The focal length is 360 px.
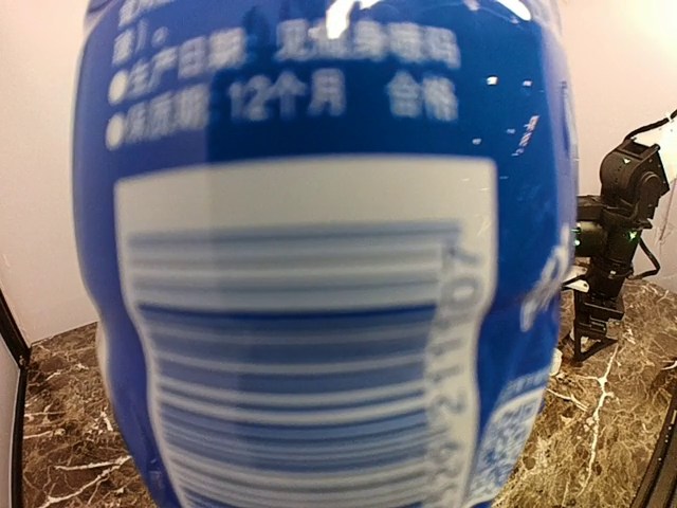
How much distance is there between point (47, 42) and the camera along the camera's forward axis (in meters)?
0.375

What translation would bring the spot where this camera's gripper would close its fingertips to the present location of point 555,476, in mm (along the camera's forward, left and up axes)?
(181, -230, -173)

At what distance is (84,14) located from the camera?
0.389 m

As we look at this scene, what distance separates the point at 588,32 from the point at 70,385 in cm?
124.0

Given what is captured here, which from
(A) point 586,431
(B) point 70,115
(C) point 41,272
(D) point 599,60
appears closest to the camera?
(A) point 586,431

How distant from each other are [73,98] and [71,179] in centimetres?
13.2

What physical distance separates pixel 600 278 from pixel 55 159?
81.2 centimetres

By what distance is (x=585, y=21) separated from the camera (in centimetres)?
59.3

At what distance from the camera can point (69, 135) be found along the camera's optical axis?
0.455 m

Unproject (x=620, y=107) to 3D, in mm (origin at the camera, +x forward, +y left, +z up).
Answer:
(606, -677, 344)

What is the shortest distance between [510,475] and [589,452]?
0.105m

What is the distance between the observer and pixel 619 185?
0.312 m

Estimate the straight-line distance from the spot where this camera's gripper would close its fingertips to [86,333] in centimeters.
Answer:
59.8

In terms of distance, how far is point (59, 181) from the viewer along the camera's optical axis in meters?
0.469

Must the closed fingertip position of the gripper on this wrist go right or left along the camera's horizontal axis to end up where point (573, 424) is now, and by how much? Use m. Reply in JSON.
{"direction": "right", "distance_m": 0.285}

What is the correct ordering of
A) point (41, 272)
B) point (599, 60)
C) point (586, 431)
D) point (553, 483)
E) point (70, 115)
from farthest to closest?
point (599, 60)
point (41, 272)
point (70, 115)
point (586, 431)
point (553, 483)

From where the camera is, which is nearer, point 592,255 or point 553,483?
point 553,483

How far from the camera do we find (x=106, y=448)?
1.059 ft

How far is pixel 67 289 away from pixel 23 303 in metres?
0.092

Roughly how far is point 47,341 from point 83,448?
0.273 m

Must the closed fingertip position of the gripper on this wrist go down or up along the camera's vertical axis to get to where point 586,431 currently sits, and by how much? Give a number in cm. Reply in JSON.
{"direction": "down", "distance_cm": 15.1}

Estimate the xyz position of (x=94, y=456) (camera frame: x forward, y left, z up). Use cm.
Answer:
(30.8, 26.7, -22.9)

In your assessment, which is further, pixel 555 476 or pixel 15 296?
pixel 15 296

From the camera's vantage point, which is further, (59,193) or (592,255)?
(59,193)

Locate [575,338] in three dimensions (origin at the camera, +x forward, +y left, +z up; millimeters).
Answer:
(393, -324, -109)

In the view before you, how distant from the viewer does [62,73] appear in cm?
41.2

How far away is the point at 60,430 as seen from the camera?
33.2 cm
